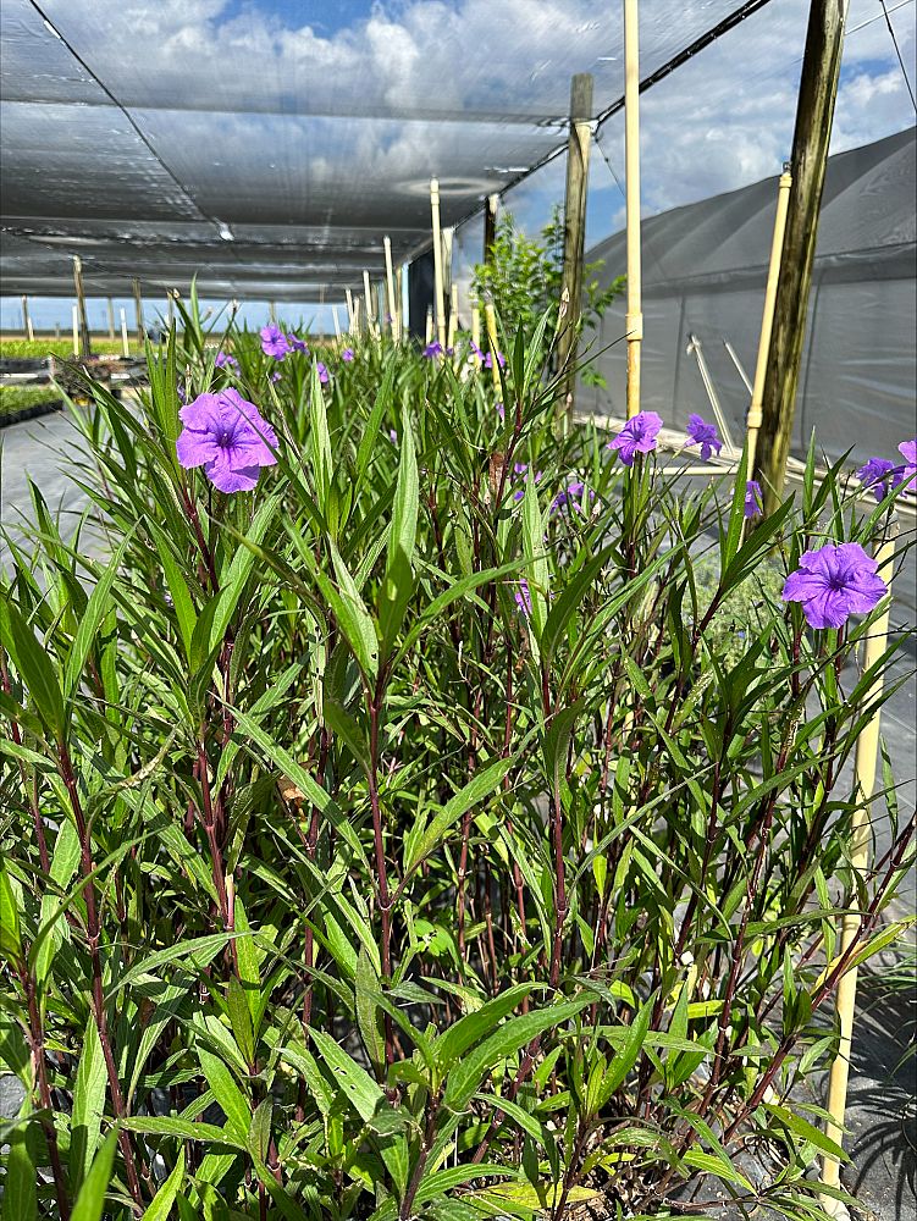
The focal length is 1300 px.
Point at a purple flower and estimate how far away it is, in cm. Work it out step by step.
Pixel: (834, 584)
Opposite edges: (783, 597), (879, 576)
Span in pixels = √((879 − 783)² + (597 − 576)²) = 98 px
Physical span ≈ 5.9 cm
Depth = focal length × physical span / span in pixels = 1300 × 5.9 / 98 = 78.3 cm
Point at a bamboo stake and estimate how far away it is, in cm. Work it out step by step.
Pixel: (860, 869)
Opposite edges: (830, 1211), (889, 523)
Span in pixels = √((889 − 830)² + (1211 − 523)²) = 691 px
Physical span ≈ 50.6 cm
Depth = focal length × physical span / span in pixels = 1300 × 50.6 / 691 = 95.2 cm
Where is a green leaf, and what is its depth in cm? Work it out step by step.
Pixel: (401, 543)
Opposite edges: (386, 656), (405, 412)
Span in pixels = √((405 − 386)² + (656 − 412)²) = 245 px
Physical span ≈ 11.6 cm
Depth = focal length × physical span / span in pixels = 1300 × 11.6 / 245 = 61.6 cm
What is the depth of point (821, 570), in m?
0.778
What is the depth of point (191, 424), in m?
0.728
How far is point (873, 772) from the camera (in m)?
0.936
